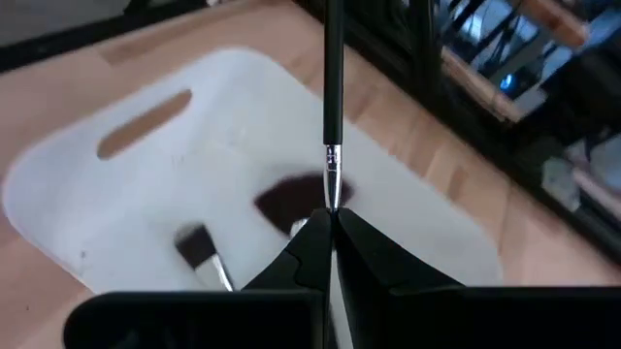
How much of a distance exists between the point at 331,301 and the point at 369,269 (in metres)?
0.148

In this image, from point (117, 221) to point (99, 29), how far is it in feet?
0.529

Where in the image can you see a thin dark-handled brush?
[333, 97]

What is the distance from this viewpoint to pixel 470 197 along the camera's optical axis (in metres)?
0.327

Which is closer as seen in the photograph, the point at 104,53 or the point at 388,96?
the point at 104,53

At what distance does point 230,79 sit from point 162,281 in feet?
0.382

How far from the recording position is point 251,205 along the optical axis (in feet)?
0.702

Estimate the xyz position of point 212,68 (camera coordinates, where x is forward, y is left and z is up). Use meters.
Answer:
(0.170, 0.052, 0.057)

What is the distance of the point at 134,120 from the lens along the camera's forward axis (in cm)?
21.0

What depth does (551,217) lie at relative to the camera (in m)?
0.372

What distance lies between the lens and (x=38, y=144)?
180 mm

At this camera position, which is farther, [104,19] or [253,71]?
[104,19]

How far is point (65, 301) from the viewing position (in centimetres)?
15.1

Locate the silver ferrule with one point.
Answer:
(333, 163)

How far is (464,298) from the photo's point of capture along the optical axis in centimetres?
3.7

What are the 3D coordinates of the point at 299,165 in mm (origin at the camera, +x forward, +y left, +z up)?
(209, 6, 5)

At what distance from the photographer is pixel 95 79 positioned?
217mm

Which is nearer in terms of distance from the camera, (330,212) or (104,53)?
(330,212)

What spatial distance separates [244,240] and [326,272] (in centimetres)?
14.3
